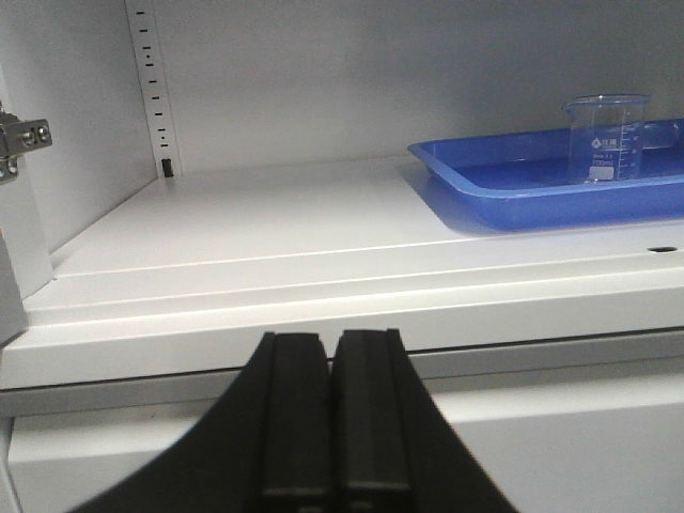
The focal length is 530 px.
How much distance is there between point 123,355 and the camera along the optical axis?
27.3 centimetres

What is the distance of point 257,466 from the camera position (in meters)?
0.07

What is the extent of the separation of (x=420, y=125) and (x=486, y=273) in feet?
1.38

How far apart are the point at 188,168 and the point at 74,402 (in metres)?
0.44

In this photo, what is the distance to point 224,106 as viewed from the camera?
26.18 inches

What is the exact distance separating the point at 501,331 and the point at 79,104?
40.3 cm

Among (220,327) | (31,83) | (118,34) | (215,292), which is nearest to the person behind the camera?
(220,327)

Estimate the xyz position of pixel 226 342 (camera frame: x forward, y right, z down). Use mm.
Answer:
(274, -54, 57)

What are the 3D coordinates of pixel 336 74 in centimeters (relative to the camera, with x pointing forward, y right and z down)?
(66.2, 0.7, -19.9)

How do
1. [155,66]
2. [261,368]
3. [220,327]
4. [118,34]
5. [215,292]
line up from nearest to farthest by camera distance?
[261,368] → [220,327] → [215,292] → [118,34] → [155,66]

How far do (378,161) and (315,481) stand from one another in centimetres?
59.6

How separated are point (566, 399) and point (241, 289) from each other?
191mm

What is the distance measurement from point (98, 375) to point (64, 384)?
0.02m

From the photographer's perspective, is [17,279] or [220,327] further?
[17,279]

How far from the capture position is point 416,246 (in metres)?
0.35

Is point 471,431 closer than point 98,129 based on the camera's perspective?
Yes

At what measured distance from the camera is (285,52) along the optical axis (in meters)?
0.65

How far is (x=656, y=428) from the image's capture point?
11.58 inches

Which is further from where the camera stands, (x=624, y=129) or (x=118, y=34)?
(x=118, y=34)

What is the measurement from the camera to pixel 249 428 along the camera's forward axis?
82 millimetres

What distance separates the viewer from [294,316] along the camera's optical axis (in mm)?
278

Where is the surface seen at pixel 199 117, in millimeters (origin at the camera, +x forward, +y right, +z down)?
(666, -165, -146)

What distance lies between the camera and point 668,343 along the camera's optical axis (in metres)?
0.28
